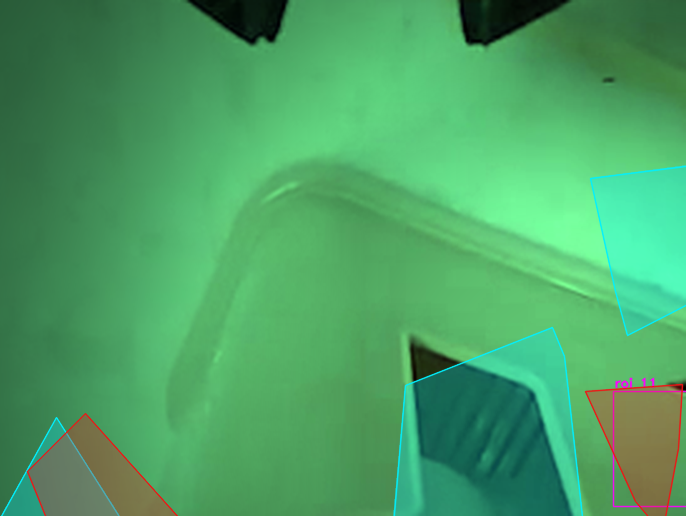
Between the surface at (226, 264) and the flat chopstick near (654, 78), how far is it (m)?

0.092

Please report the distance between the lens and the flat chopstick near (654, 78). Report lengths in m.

0.215

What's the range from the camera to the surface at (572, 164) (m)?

0.222

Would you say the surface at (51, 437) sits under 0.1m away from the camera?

No.

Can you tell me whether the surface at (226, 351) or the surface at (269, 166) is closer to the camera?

surface at (226, 351)

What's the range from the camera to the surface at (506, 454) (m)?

0.162

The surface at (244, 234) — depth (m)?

0.224

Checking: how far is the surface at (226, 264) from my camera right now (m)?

0.227

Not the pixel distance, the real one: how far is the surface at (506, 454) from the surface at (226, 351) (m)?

0.047

